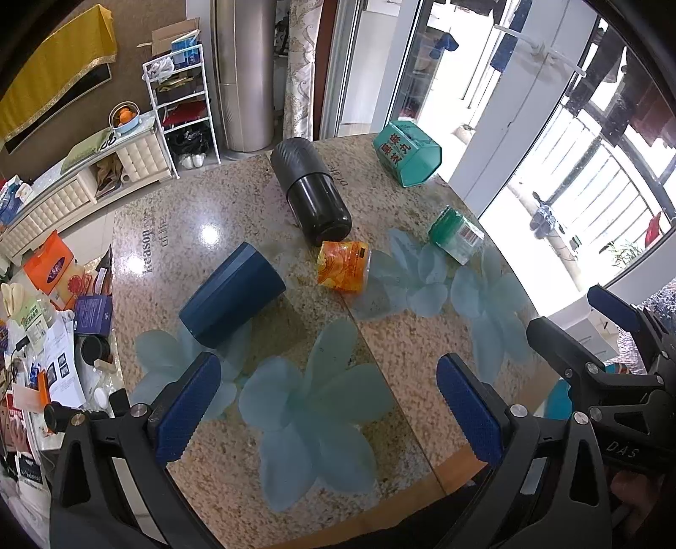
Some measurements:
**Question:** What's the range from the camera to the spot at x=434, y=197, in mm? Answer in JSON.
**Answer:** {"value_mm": 453}

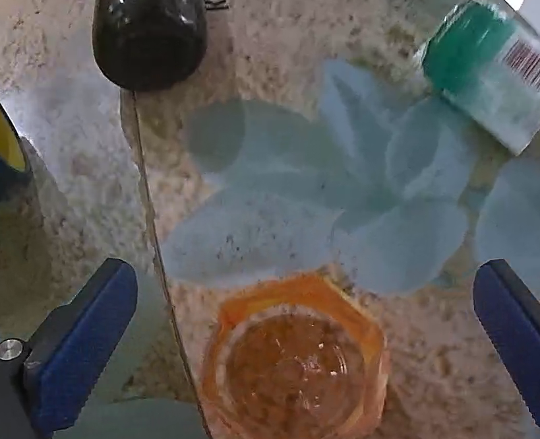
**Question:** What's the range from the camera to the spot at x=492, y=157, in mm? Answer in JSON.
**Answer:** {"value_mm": 210}

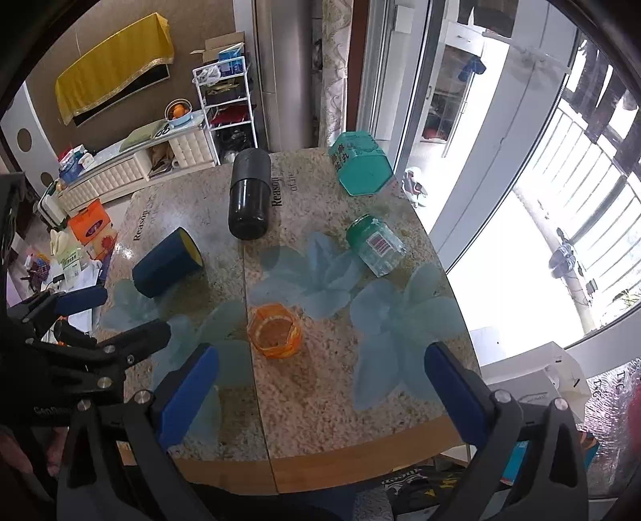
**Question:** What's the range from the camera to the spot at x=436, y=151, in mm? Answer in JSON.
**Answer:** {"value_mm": 1701}

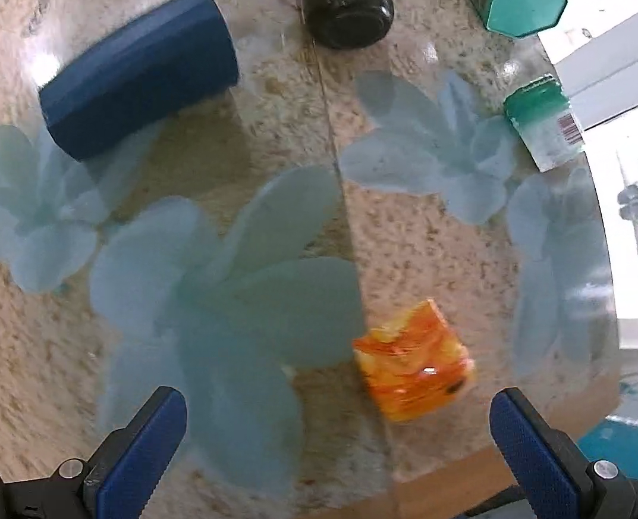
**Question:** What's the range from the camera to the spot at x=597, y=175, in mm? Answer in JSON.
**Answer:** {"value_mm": 1507}

